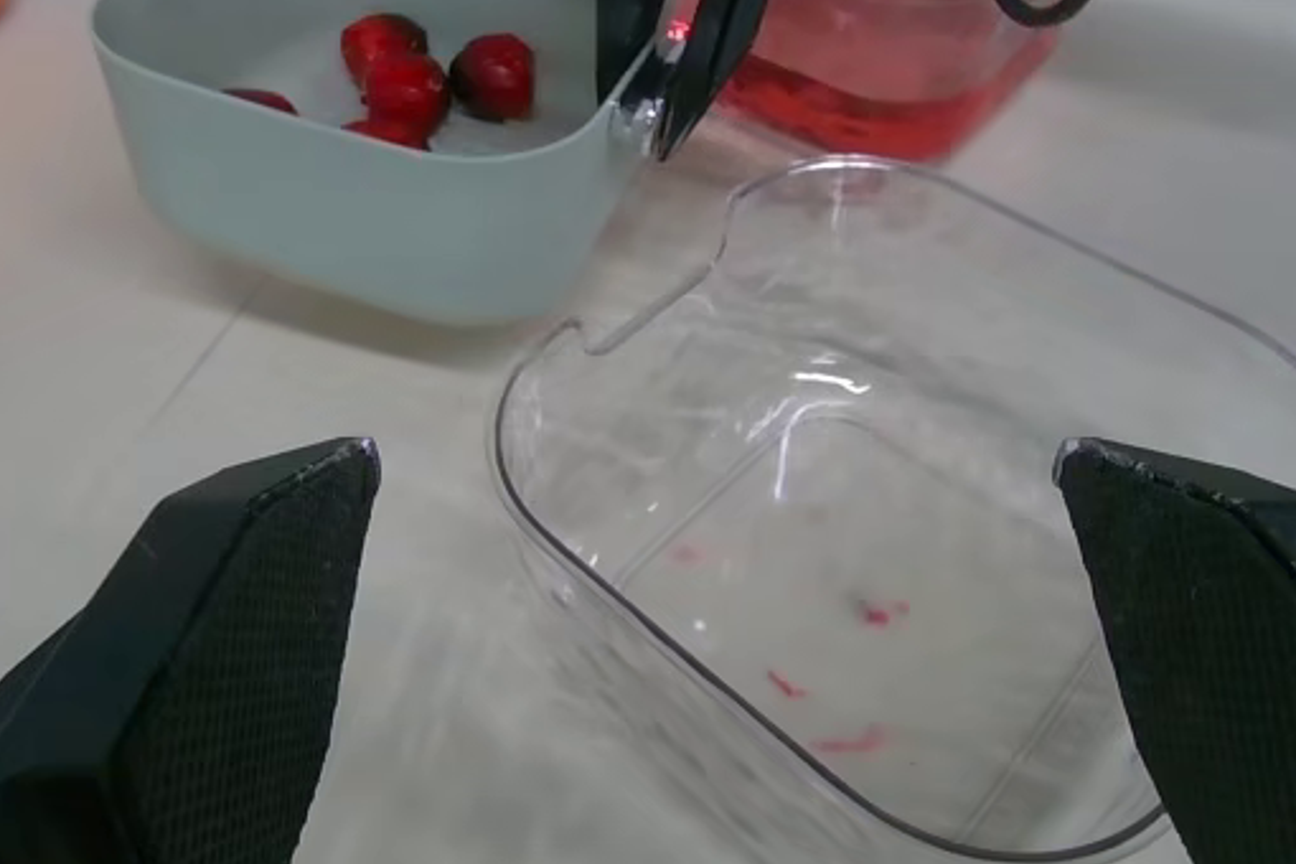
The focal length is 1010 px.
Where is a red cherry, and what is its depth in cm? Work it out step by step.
Location: (491, 72)
Opposite edges: (492, 34), (492, 120)
Size in pixels = 120 - 34 = 86 px
True size: about 3.0 cm
Distance = focal length * true size / size in pixels = 1010 * 3.0 / 86 = 35.2 cm
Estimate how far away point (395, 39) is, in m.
0.360
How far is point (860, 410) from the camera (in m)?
0.304
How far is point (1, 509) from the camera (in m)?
0.284
